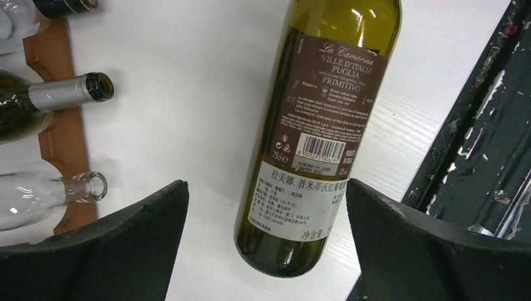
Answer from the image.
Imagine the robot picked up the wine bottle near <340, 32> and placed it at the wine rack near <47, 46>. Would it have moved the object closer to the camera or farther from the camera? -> farther
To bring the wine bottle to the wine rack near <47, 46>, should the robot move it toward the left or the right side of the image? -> left
